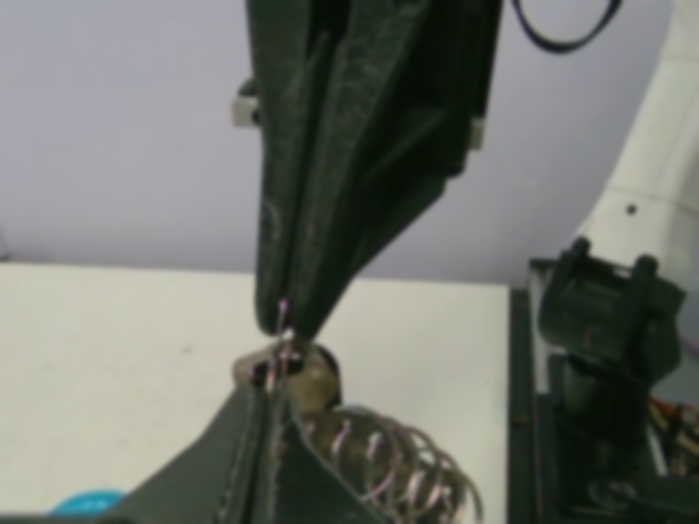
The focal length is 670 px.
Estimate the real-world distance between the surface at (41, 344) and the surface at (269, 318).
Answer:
0.630 meters.
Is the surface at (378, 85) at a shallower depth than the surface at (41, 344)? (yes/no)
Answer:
Yes.
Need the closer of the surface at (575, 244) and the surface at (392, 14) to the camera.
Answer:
The surface at (392, 14).
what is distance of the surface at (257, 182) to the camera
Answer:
0.846 meters.
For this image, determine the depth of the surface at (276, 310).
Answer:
0.158 meters.
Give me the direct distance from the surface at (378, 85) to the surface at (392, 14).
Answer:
0.016 meters.
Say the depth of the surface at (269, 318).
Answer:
0.158 meters.
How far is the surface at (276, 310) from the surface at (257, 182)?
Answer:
0.705 meters.
